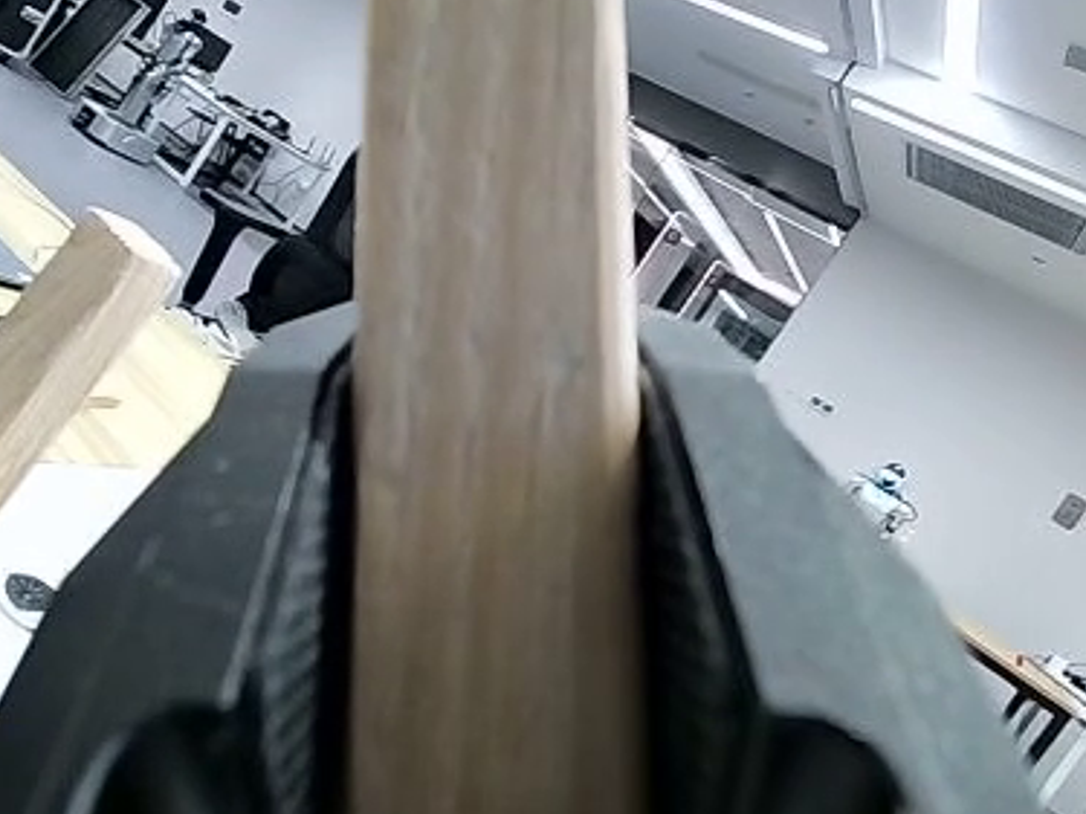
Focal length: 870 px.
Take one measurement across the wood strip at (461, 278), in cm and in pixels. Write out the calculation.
True size ≈ 2.3 cm
Edge pixels: (360, 278), (626, 278)
Size in pixels = 626 - 360 = 266 px
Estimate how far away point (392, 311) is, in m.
0.073
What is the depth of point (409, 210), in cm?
7.5
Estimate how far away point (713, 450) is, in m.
0.065
